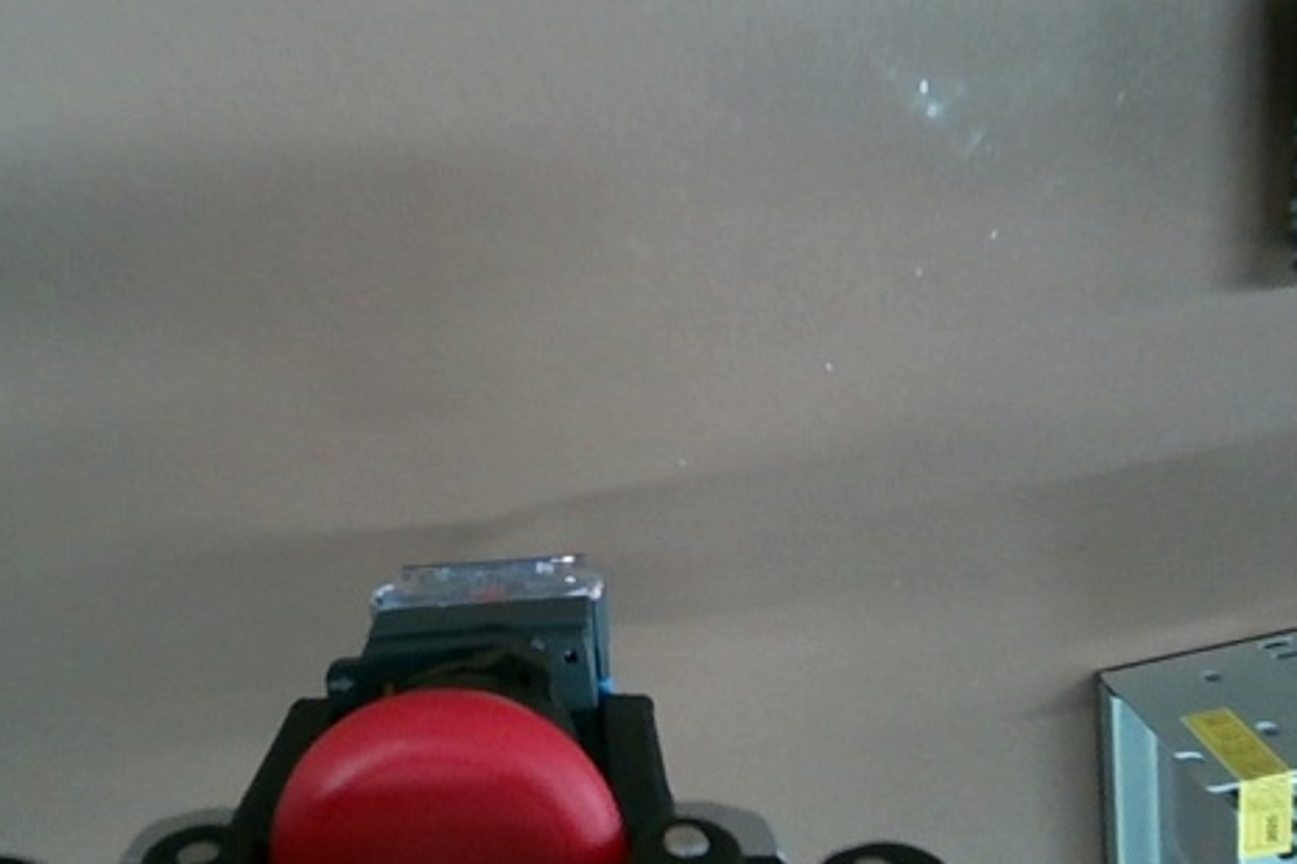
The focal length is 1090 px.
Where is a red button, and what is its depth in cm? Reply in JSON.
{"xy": [448, 840], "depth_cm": 11.2}
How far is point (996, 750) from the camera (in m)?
0.240
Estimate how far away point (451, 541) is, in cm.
21.6
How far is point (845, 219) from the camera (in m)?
0.201
